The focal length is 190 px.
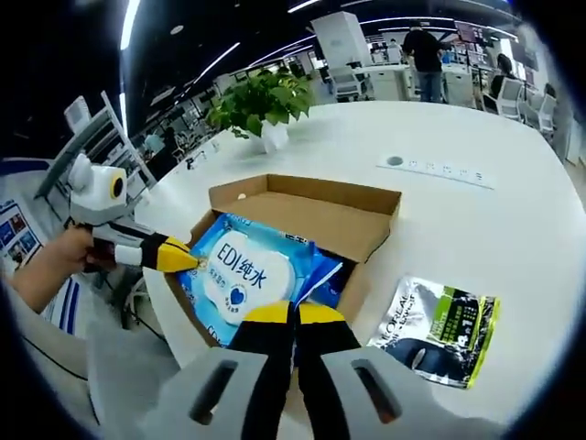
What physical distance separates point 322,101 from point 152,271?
4865mm

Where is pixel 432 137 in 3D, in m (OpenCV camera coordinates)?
(0.394, -0.223, 0.409)

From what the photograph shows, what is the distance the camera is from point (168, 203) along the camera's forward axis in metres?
0.788

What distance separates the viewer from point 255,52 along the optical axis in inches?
177.86

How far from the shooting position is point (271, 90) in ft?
1.625

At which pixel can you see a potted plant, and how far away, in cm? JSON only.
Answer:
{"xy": [260, 104], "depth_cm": 53.8}

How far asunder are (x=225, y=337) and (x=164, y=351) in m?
0.289

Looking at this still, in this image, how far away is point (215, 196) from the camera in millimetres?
350

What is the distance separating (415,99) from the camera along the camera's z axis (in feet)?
6.847

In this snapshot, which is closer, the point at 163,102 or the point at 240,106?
the point at 240,106

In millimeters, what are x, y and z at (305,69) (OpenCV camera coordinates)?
(367, -4661, 4790)

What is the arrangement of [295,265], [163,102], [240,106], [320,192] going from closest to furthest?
[295,265]
[320,192]
[240,106]
[163,102]

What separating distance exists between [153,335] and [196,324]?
0.725ft

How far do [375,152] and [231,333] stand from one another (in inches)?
19.08

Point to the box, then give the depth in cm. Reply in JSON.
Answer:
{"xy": [312, 206], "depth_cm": 33.4}

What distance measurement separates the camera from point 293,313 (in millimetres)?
101

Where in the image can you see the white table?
[475, 228]

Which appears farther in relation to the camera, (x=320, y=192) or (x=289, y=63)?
(x=289, y=63)

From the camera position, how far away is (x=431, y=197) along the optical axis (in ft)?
0.930

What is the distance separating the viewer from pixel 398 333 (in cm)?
17.0
